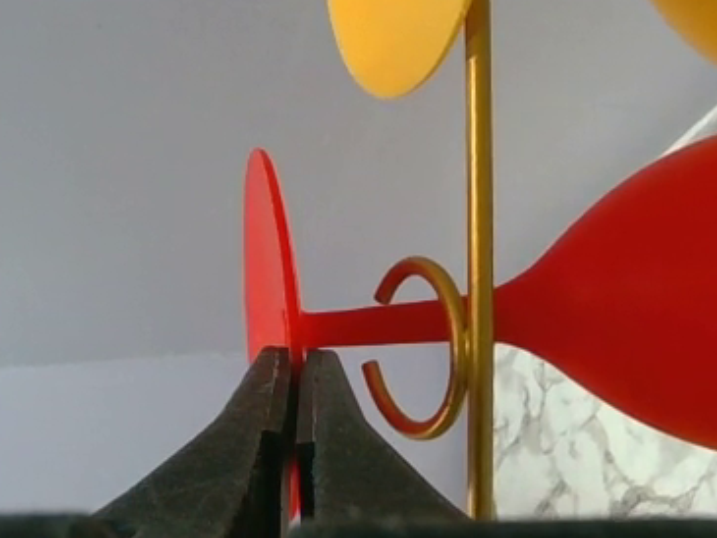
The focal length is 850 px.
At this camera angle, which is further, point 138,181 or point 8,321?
point 8,321

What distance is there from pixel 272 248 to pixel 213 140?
0.398m

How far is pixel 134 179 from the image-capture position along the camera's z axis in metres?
0.575

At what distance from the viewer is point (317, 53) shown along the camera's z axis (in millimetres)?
473

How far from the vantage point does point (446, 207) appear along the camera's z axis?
68.9 centimetres

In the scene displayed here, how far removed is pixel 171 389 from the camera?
3.138 ft

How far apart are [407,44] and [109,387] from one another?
859 mm

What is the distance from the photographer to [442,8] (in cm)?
13.8

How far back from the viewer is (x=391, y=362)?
40.68 inches

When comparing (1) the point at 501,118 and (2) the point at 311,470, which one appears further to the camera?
(1) the point at 501,118

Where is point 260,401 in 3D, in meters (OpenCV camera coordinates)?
(-0.013, 0.018, 0.115)

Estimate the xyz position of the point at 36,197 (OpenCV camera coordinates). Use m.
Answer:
(-0.222, -0.049, 0.580)

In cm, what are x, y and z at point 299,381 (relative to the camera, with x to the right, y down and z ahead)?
(-0.9, 1.7, 12.9)

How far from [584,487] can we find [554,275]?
64.7cm

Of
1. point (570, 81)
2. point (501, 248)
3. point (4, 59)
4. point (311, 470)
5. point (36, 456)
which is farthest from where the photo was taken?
point (36, 456)

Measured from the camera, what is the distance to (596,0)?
46.5 centimetres

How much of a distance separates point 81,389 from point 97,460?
80 millimetres

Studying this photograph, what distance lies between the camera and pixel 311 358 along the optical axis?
138mm

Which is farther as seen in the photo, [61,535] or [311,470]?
[311,470]

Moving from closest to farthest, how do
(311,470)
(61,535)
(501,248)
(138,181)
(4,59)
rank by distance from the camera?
(61,535) → (311,470) → (4,59) → (138,181) → (501,248)

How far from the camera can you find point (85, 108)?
0.490 metres

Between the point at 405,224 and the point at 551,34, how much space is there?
0.253 m

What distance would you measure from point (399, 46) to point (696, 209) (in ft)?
0.214
